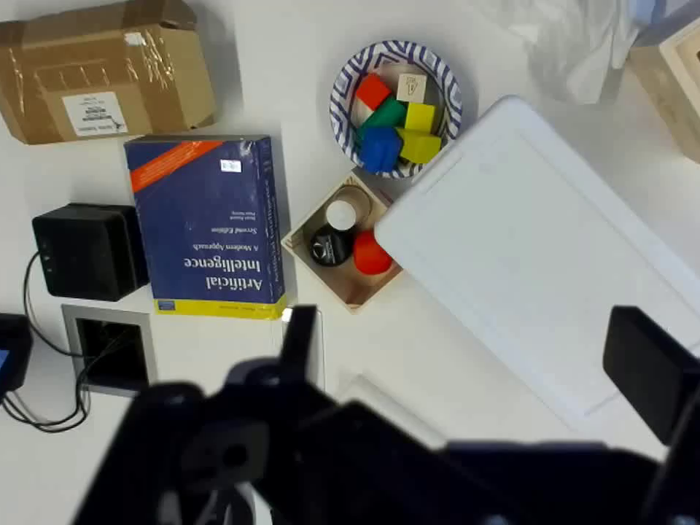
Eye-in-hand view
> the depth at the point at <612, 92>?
583 mm
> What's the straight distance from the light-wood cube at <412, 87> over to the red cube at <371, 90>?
48 mm
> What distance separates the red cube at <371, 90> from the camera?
626 mm
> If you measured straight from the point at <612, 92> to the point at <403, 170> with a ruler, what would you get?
242 mm
